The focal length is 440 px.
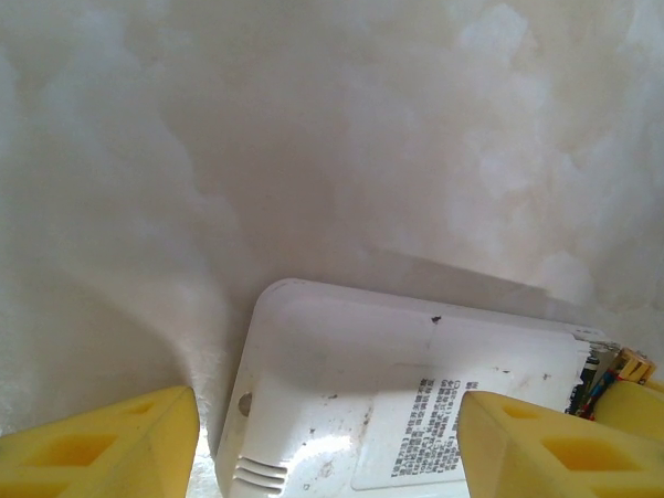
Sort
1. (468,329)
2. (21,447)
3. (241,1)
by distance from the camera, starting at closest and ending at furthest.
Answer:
(21,447), (241,1), (468,329)

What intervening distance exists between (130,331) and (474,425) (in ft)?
0.236

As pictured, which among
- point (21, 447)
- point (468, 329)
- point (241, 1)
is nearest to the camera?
point (21, 447)

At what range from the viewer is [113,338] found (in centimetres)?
8.8

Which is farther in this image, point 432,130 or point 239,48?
point 432,130

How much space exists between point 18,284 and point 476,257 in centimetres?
10.9

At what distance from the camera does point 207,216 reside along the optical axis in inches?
3.55

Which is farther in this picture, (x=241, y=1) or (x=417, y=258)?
(x=417, y=258)

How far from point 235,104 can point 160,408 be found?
0.060 metres

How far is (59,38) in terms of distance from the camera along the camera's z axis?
0.073m

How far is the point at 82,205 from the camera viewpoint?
0.263 ft

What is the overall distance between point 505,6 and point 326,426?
0.109 meters

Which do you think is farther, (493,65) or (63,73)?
(493,65)

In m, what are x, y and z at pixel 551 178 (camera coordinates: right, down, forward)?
(0.065, -0.021, 0.129)

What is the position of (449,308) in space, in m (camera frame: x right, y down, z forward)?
(0.029, 0.015, 0.109)

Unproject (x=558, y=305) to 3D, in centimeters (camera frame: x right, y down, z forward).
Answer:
(7.4, 1.9, 14.3)

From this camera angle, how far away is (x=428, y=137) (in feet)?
0.354

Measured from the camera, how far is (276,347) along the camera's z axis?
8.5 cm

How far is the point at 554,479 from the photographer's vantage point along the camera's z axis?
5.9 cm

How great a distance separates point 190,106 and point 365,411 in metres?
0.073

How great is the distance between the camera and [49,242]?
0.259 feet

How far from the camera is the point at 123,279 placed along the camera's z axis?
0.086 m

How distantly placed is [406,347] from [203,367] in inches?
1.79
